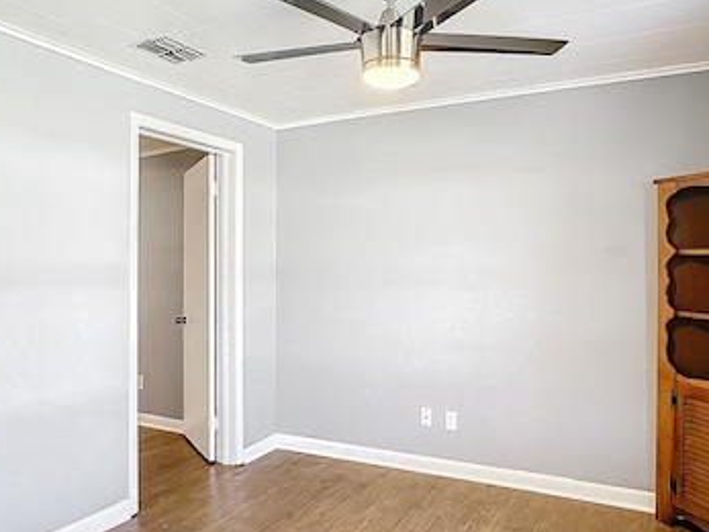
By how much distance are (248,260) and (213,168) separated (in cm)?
69

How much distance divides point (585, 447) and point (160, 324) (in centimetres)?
337

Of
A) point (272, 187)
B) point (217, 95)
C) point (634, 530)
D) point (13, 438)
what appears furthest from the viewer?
point (272, 187)

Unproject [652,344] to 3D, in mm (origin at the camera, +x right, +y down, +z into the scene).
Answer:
(1649, 438, 3251)

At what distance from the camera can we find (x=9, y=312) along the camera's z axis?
252 centimetres

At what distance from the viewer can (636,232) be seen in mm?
3303

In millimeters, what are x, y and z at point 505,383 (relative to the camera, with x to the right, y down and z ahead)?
(936, 736, 3618)

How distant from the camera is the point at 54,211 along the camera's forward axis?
2.72m

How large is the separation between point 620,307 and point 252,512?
240 cm

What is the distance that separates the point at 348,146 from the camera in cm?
412

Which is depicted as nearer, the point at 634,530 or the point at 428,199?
the point at 634,530

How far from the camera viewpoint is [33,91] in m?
2.65

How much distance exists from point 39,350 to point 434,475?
2.51 metres

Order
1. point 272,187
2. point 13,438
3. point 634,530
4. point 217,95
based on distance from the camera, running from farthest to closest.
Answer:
point 272,187
point 217,95
point 634,530
point 13,438

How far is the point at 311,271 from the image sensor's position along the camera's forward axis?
14.0 ft

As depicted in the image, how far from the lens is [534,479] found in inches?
139

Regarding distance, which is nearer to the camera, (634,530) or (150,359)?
(634,530)

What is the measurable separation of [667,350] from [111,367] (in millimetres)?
2941

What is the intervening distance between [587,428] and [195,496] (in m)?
2.37

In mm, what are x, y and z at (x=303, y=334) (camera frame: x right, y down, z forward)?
(-392, 514, 4285)

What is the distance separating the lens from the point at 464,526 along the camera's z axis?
308 centimetres

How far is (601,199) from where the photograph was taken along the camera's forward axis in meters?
3.39
